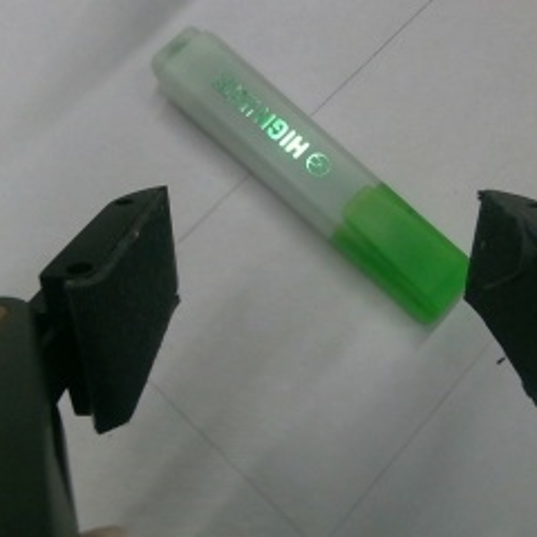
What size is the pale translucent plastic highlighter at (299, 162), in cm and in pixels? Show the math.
Actual size ≈ 12.2 cm
Edges: (165, 45), (456, 300)
Size in pixels = √((456 - 165)² + (300 - 45)²) = 387 px
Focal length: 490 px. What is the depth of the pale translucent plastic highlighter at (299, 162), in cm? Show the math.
Depth = focal length · actual size / size in pixels = 490 · 12.2 / 387 = 15.4 cm
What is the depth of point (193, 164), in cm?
16.1
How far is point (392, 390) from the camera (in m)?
0.146
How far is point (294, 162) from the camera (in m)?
0.148
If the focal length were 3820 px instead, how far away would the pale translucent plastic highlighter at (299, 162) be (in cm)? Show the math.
Depth = focal length · actual size / size in pixels = 3820 · 12.2 / 387 = 120.4 cm
